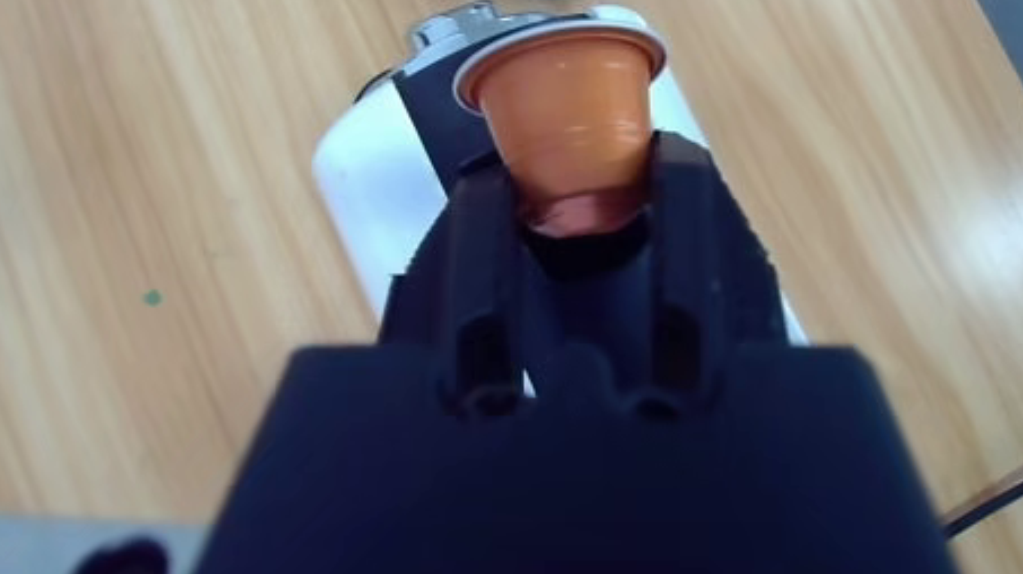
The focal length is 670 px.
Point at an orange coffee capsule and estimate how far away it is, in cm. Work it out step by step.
Location: (561, 89)
Opposite edges: (558, 21), (558, 236)
Size in the image = 236 - 21 = 215 px
Real size: about 3.3 cm
Depth = focal length * real size / size in the image = 670 * 3.3 / 215 = 10.3 cm
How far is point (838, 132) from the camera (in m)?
0.41
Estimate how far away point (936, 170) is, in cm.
41.9
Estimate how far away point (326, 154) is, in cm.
16.0
